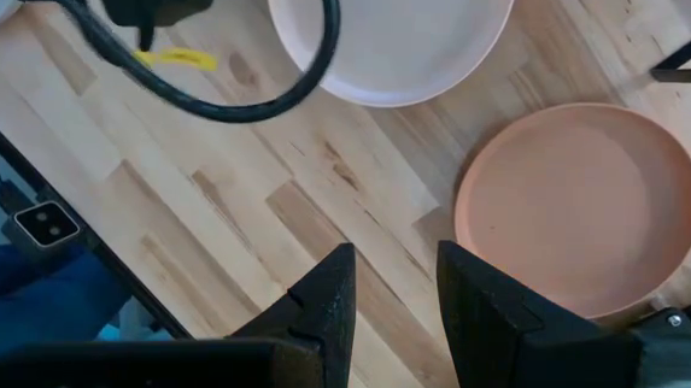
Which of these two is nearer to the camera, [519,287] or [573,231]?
[519,287]

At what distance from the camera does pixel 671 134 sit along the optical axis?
0.28 m

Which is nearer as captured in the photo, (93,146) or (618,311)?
(618,311)

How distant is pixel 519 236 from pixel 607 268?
8.1cm

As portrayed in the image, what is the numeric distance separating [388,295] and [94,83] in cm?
35.2

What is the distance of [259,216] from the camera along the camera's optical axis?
1.278 feet

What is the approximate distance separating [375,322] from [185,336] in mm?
224

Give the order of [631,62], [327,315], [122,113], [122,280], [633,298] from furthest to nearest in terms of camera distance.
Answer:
[122,280] > [122,113] > [633,298] > [631,62] > [327,315]

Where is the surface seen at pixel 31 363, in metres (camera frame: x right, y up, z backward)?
(-0.029, -0.015, -0.037)

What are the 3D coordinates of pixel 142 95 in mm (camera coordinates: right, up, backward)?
(-191, 93, -376)

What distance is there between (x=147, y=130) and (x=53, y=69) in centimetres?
10.9

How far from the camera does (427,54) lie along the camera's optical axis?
0.31 metres

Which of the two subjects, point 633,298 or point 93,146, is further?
point 93,146

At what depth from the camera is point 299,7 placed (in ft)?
1.05

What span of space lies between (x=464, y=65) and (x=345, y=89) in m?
0.10

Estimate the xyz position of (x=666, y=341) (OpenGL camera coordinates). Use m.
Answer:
(0.030, -0.014, -0.035)

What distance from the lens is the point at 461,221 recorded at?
13.62 inches

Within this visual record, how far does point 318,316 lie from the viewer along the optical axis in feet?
0.22

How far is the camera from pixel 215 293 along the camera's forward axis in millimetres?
429

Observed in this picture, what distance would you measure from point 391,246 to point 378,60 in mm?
168

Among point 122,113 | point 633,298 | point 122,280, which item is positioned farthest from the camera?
point 122,280

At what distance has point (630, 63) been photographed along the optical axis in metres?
0.29

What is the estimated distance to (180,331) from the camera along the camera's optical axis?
1.489 feet
